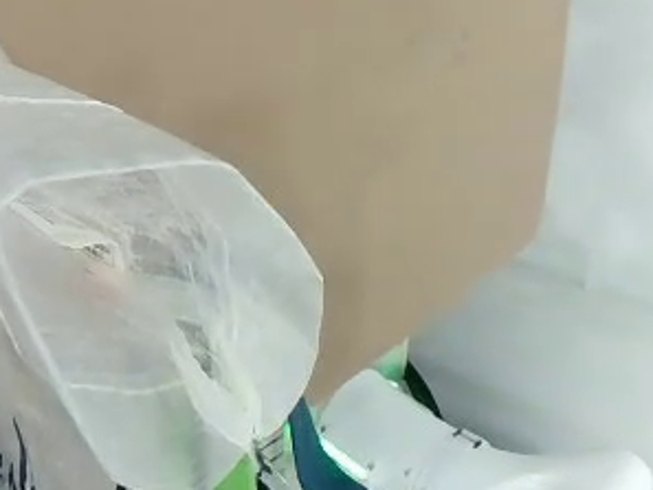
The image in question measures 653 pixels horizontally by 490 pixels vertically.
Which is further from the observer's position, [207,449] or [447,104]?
[447,104]

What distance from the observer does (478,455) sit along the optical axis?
0.891 m

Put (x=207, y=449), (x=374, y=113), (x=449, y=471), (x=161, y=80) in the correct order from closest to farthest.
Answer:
(x=207, y=449) < (x=161, y=80) < (x=374, y=113) < (x=449, y=471)

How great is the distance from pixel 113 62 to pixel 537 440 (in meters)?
1.121

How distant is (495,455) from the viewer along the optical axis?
89.0cm

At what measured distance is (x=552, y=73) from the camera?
82.3cm

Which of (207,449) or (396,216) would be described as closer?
(207,449)

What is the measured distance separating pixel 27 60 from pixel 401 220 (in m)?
0.380

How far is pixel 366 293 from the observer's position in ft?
2.161

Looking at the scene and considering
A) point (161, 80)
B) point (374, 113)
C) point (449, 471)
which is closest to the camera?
point (161, 80)

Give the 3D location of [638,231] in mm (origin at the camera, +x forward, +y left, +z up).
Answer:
(1302, -541, 23)

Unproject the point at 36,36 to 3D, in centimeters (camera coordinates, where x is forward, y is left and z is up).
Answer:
(35.6, 13.9, 10.2)

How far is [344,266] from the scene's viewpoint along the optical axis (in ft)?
2.037

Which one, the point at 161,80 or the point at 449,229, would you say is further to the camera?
the point at 449,229

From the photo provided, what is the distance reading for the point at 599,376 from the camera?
4.402 ft

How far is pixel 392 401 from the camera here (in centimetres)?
98.7

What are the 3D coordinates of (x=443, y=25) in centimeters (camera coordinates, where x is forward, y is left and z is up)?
(61.4, -9.5, 17.5)

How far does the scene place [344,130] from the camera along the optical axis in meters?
0.561

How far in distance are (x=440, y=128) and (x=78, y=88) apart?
14.06 inches

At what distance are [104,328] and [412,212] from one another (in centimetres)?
55.6

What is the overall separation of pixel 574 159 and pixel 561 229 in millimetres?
145

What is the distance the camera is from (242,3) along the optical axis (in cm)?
44.9
